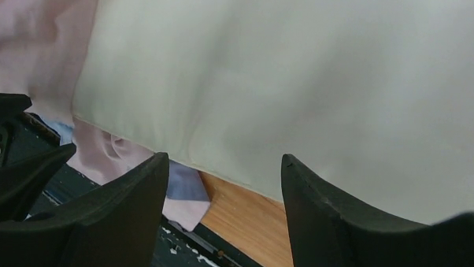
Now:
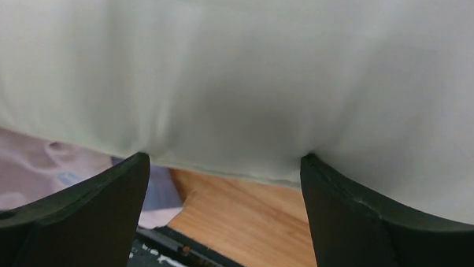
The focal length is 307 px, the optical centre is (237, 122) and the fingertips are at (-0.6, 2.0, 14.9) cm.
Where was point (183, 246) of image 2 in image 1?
[218, 250]
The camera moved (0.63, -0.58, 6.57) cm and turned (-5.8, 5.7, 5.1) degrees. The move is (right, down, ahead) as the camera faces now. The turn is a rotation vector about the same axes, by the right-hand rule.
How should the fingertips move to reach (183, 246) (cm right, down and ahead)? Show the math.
Match in image 1: (218, 250)
Lens distortion: small
Corrected for the turn = (218, 250) rotated by (5.8, -5.7, -5.1) degrees = (198, 218)
Disparity in y = 218 - 246 = -28 px
Pixels from centre = 218 - 122 = 96 px
Depth = (focal length * move down - pixels from centre * move ahead) / disparity = (307 * (-0.58) - 96 * 6.57) / (-28) = (-178.06 - 630.72) / (-28) = -808.78 / (-28) = 28.9 cm
Right of the camera = (x - centre x) * depth / focal length = (183 - 237) * 28.9 / 307 = -5.1 cm
Down from the camera = (y - centre y) * depth / focal length = (246 - 122) * 28.9 / 307 = 11.7 cm
Offset = (right, down, depth) - fingertips = (-5.1, 11.7, 28.9) - (-0.6, 2.0, 14.9) = (-4.5, 9.7, 14.0) cm
Between the fingers? no
